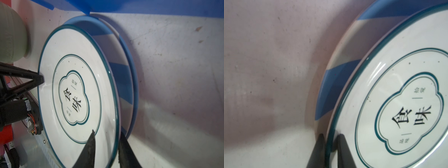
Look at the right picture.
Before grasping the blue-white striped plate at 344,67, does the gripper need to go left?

No

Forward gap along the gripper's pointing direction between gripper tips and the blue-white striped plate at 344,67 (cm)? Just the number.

2.4

